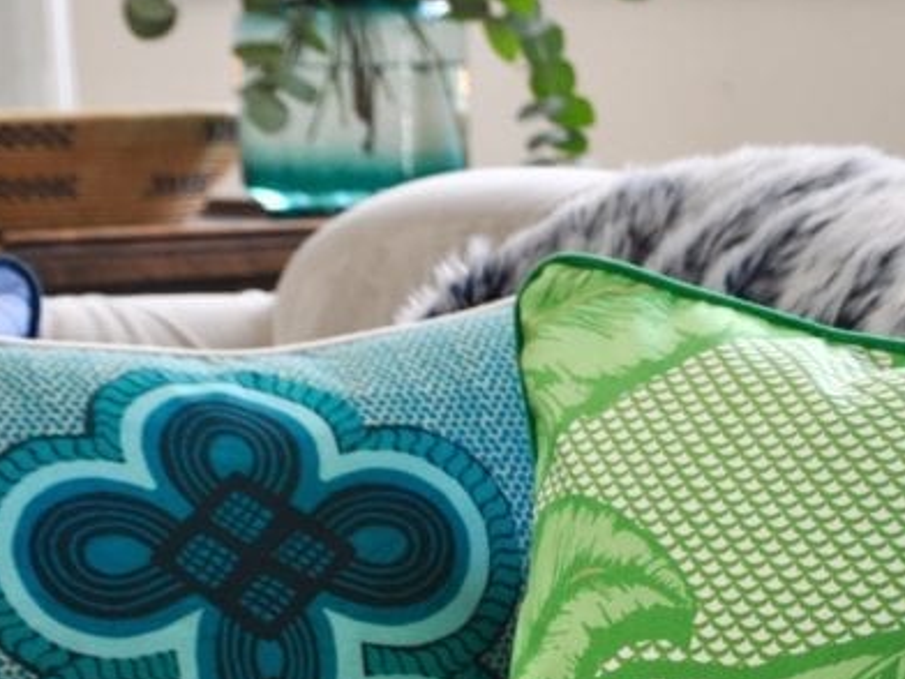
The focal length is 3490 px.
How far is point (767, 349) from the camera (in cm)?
168.7
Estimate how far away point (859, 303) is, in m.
1.873
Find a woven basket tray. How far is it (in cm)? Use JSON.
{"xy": [51, 165], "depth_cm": 264.0}
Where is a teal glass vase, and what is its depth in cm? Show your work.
Position in the image: (356, 100)
Endpoints: (248, 185), (458, 19)
Size in the image = sqrt((458 - 248)**2 + (185 - 19)**2) = 268 px
Physical size ~ 20.4 cm
Depth = focal length * physical size / size in the image = 3490 * 20.4 / 268 = 265.7 cm
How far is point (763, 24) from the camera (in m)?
2.956
